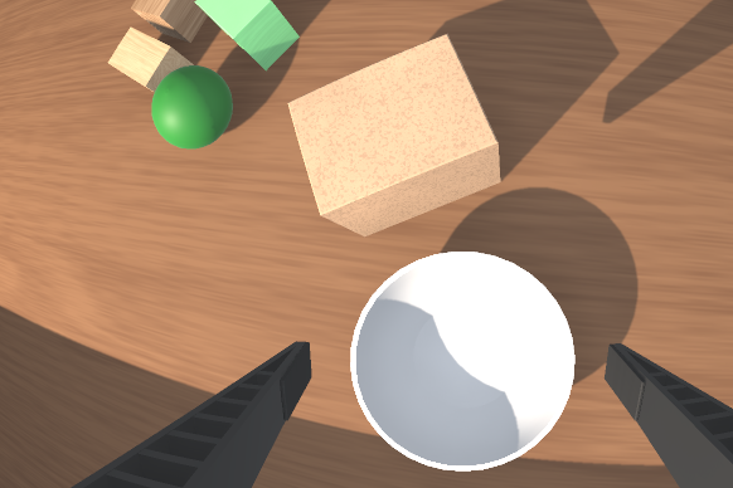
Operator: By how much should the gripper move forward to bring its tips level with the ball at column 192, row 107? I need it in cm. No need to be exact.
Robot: 13 cm
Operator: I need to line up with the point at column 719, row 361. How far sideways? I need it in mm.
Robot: 169 mm right
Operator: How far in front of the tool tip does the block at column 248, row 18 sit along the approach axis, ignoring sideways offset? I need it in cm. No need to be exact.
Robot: 15 cm
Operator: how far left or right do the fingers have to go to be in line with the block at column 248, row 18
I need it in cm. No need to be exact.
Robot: 14 cm left
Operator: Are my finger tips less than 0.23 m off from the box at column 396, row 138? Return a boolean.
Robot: true
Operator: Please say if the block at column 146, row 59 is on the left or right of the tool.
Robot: left
